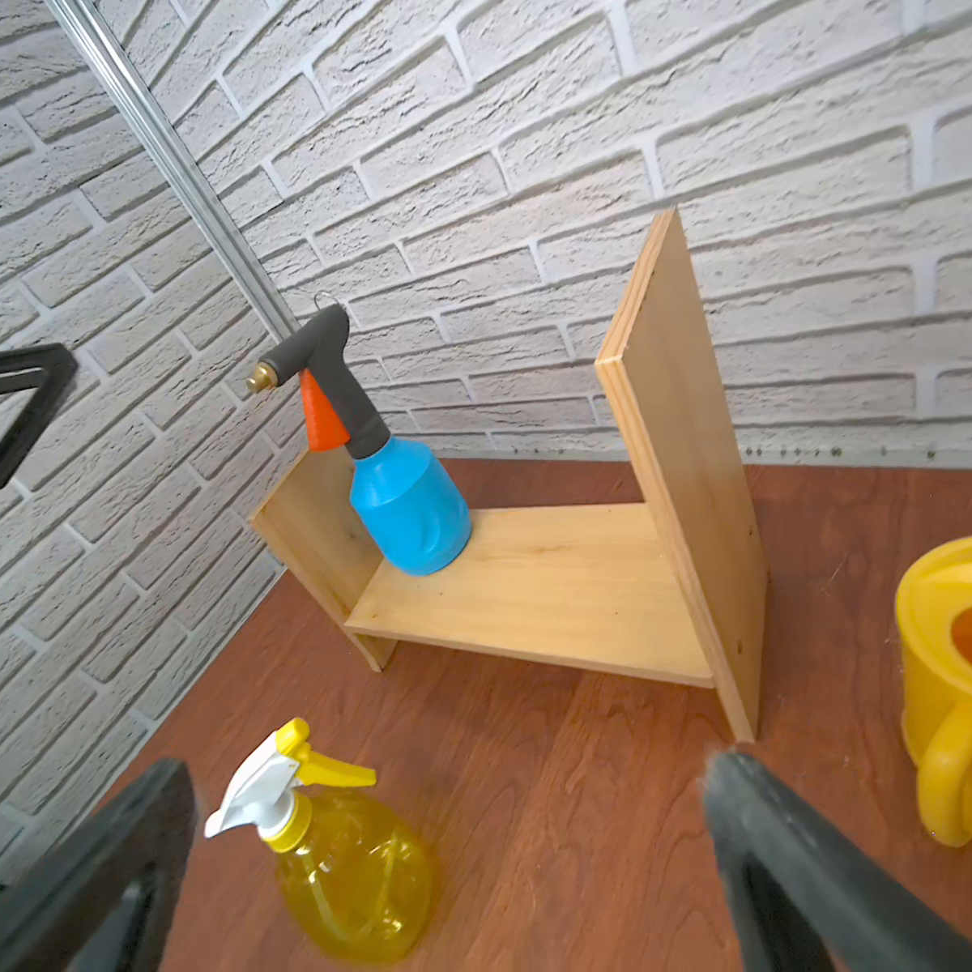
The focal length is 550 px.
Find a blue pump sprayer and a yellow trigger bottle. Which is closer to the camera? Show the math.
Blue pump sprayer: pixel (409, 504), depth ≈ 49.8 cm
Yellow trigger bottle: pixel (355, 865), depth ≈ 36.7 cm
Depths: 36.7 < 49.8
Answer: yellow trigger bottle
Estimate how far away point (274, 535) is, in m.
0.492
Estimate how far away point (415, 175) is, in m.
0.588
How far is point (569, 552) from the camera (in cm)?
48.1
